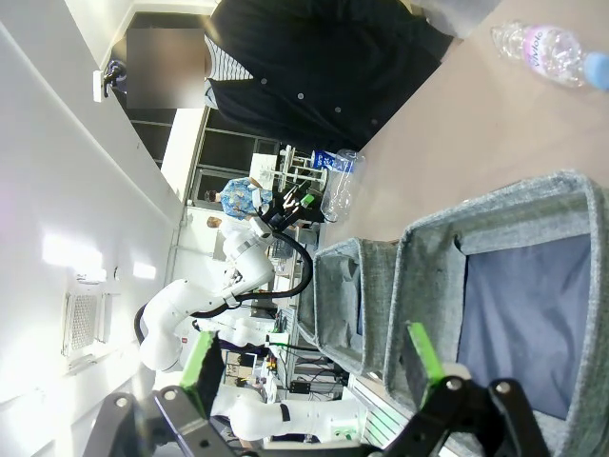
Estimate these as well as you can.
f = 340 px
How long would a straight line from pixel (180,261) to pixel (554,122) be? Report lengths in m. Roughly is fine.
About 5.65 m, straight-line.
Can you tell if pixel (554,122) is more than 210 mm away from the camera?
yes
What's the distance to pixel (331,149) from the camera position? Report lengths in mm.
The camera is 1011 mm from pixel (331,149).
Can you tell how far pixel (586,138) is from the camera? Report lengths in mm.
Estimated at 232 mm.
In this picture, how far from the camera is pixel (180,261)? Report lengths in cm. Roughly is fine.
Roughly 540 cm.
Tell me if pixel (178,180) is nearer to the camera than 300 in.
yes
